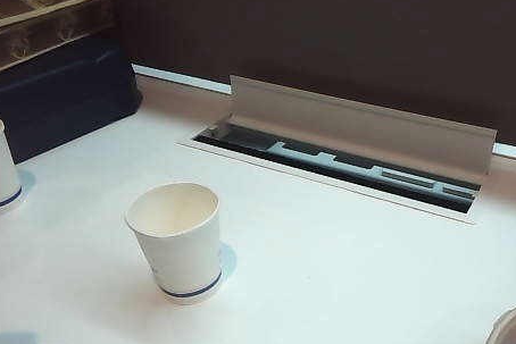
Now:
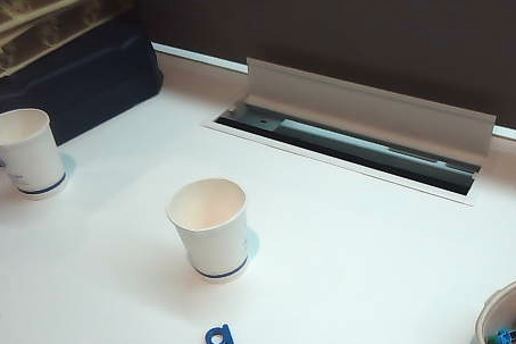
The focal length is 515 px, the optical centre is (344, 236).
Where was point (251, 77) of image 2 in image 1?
[234, 96]
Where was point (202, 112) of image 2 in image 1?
[181, 131]
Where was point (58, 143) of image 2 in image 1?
[16, 158]
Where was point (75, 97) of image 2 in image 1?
[41, 110]
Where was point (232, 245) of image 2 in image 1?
[202, 258]
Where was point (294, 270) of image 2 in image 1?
[271, 292]
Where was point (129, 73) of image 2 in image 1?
[102, 88]
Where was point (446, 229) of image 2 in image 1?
[445, 249]
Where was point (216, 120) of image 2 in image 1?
[195, 139]
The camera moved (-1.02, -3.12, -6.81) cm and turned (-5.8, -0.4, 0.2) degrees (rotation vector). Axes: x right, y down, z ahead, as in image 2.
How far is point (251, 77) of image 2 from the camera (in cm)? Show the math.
Match in image 1: (234, 96)
Lens distortion: small
Corrected for the turn = (234, 96) rotated by (5.8, 0.4, -0.2) degrees = (234, 39)
Disparity in y = 39 − 77 = -38 px
Pixels from centre = 39 − 236 = -197 px
Depth = (focal length × move down − pixels from centre × move ahead) / disparity = (515 × (-3.12) − (-197) × (-6.81)) / (-38) = (-1606.8 − 1341.57) / (-38) = -2948.37 / (-38) = 77.6 cm
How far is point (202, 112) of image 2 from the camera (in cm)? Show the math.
Match in image 1: (181, 131)
Lens distortion: small
Corrected for the turn = (181, 131) rotated by (5.8, 0.4, -0.2) degrees = (180, 76)
Disparity in y = 76 − 112 = -36 px
Pixels from centre = 76 − 236 = -160 px
Depth = (focal length × move down − pixels from centre × move ahead) / disparity = (515 × (-3.12) − (-160) × (-6.81)) / (-36) = (-1606.8 − 1089.6) / (-36) = -2696.4 / (-36) = 74.9 cm
